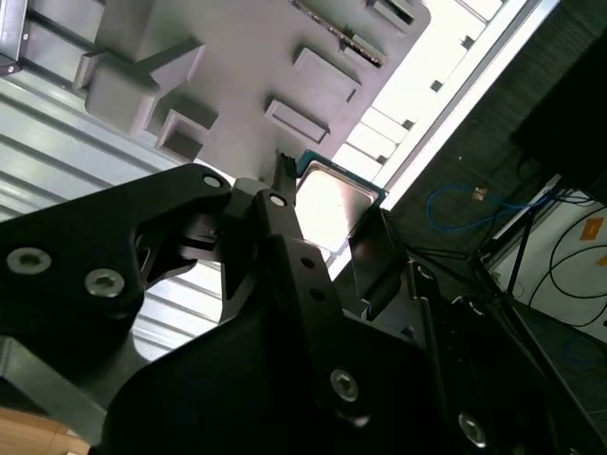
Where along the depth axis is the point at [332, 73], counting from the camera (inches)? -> 12
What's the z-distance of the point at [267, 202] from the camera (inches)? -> 4
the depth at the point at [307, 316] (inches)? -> 3
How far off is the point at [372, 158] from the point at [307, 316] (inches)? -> 12
